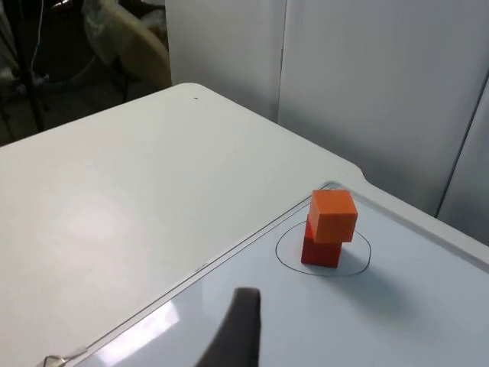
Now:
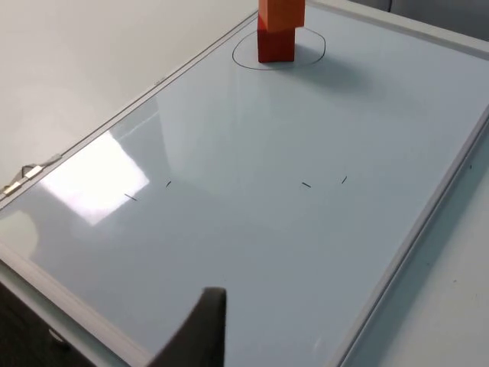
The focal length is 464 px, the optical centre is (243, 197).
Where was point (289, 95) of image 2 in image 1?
[329, 310]
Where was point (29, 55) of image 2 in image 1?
[81, 214]
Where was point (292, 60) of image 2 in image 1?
[334, 267]
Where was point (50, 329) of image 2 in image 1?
out of view
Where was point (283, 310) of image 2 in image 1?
out of view
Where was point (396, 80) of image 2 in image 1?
[441, 312]
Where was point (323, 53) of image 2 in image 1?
[367, 265]
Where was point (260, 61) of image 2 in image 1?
[302, 262]
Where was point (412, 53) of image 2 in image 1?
[459, 279]
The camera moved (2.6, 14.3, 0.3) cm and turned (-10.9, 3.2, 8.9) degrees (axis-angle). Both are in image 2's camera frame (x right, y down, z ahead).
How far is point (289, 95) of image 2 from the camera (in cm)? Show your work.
In image 1: (329, 310)
Lens distortion: small
Without the rotation = (329, 310) rotated by (10.9, -3.2, -8.9) degrees = (310, 207)
Shift in y = 207 − 95 = 112 px
Pixels from centre = 207 − 197 = 10 px
Depth = (focal length × move down − pixels from centre × move ahead) / shift = (464 × 14.3 − 10 × 0.3) / 112 = (6635.2 − 3) / 112 = 6632.2 / 112 = 59.2 cm
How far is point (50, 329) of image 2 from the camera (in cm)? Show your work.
In image 1: out of view, so can't triangulate
Depth ≈ 41.2 cm
